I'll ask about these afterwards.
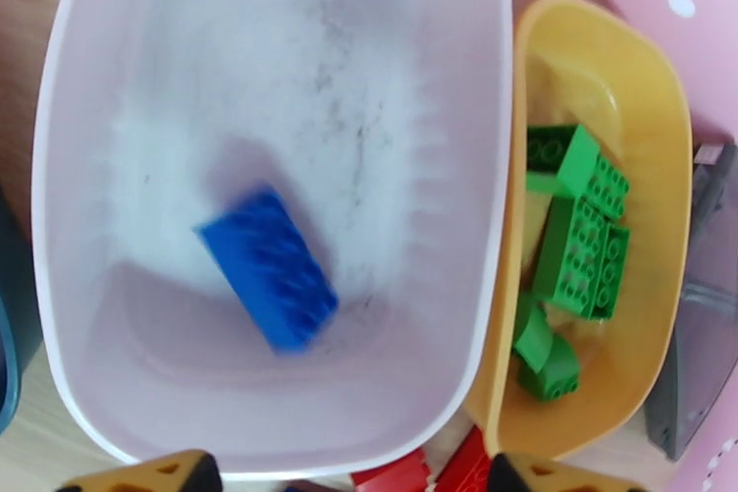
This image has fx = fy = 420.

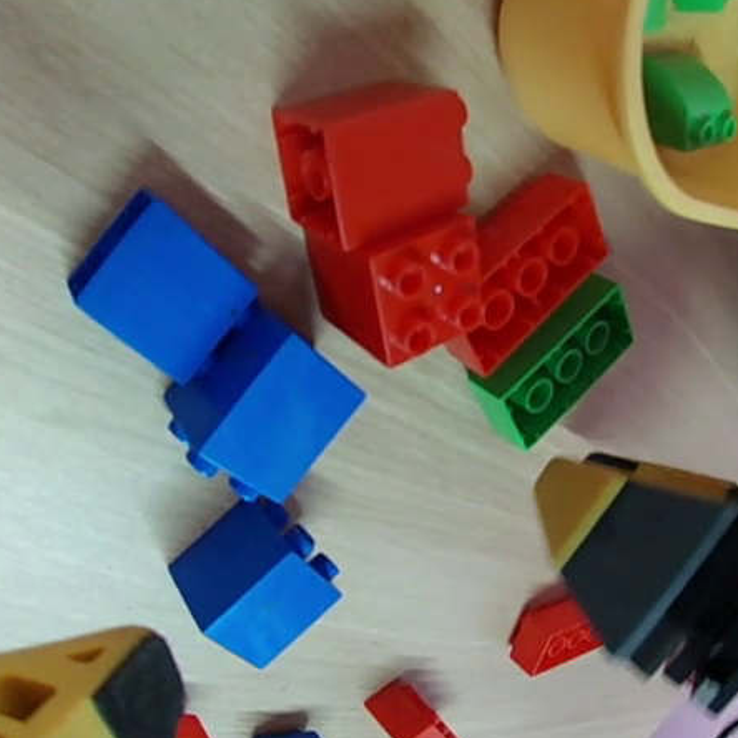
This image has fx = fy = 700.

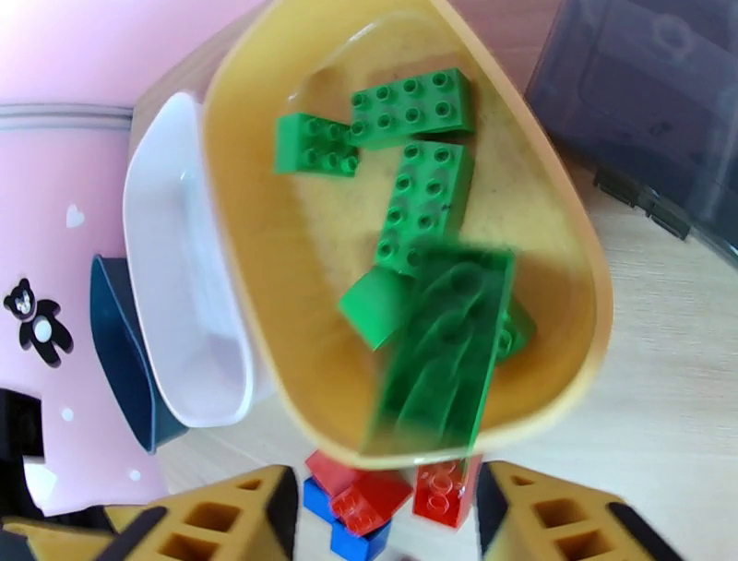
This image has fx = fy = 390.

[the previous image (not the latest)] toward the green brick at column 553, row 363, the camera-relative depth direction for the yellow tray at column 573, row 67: farther
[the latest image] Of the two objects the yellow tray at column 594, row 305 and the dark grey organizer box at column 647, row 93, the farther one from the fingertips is the dark grey organizer box.
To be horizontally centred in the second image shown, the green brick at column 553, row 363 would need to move left.
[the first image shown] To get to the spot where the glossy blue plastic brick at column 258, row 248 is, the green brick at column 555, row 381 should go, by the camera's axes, 0.164 m left, 0.077 m up and 0.060 m back.
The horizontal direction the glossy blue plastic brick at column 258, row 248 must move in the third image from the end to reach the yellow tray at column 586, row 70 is right.
